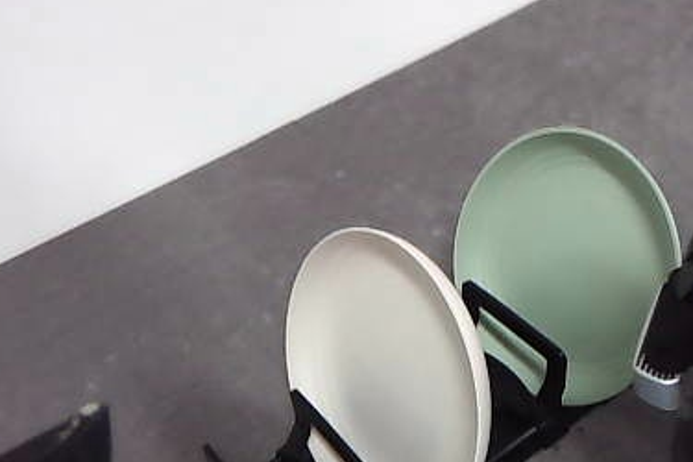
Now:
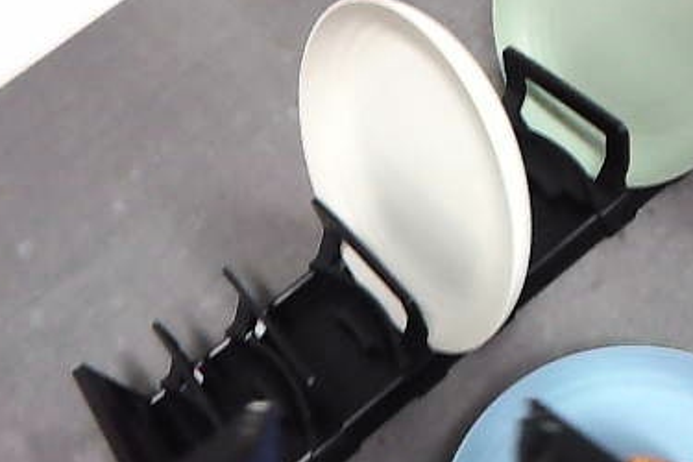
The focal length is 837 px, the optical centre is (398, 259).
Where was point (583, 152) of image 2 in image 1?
[524, 372]
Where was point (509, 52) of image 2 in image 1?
[468, 285]
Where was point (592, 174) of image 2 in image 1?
[532, 391]
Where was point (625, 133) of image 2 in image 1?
[564, 359]
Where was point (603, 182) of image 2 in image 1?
[542, 398]
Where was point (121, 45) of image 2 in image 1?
[110, 245]
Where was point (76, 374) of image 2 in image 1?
out of view
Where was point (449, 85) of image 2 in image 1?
[430, 302]
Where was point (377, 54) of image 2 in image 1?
[367, 273]
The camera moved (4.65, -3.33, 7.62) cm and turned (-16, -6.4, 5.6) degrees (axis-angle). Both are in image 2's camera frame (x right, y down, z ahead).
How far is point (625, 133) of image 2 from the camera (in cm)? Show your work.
In image 1: (564, 359)
Lens distortion: small
With the camera's turn undone = (564, 359) rotated by (16, 6.4, -5.6) degrees = (664, 101)
Parallax in x = 664 - 625 = 39 px
Pixels from centre = 664 - 398 = 266 px
Depth = (focal length * move right - pixels from centre * move ahead) / parallax = (837 * 4.65 - 266 * 7.62) / 39 = (3892.05 - 2026.92) / 39 = 1865.13 / 39 = 47.8 cm
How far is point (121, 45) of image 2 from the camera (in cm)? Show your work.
In image 1: (110, 245)
Lens distortion: small
With the camera's turn undone = (110, 245) rotated by (16, 6.4, -5.6) degrees = (191, 33)
Parallax in x = 191 - 121 = 70 px
Pixels from centre = 191 - 398 = -207 px
Depth = (focal length * move right - pixels from centre * move ahead) / parallax = (837 * 4.65 - (-207) * 7.62) / 70 = (3892.05 - (-1577.34)) / 70 = 5469.39 / 70 = 78.1 cm
